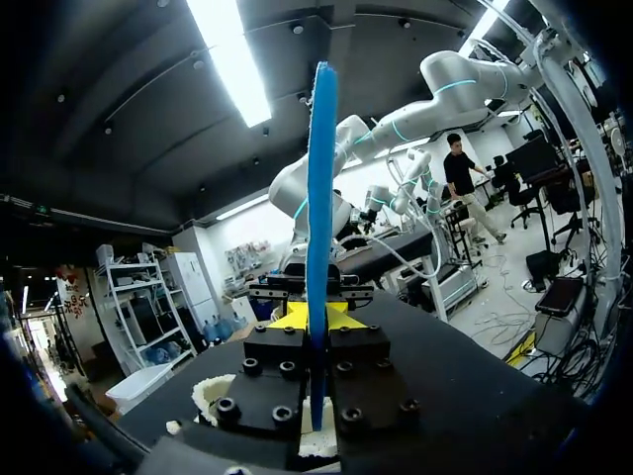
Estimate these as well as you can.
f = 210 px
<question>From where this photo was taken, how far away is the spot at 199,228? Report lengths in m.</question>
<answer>4.506 m</answer>
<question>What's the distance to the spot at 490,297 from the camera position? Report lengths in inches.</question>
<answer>50.6 in</answer>
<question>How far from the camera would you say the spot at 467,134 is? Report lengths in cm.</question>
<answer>496.4 cm</answer>
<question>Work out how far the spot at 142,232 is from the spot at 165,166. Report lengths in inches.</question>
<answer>60.3 in</answer>
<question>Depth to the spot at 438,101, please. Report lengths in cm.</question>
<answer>34.7 cm</answer>
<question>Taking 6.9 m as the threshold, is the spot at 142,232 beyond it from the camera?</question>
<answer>nope</answer>
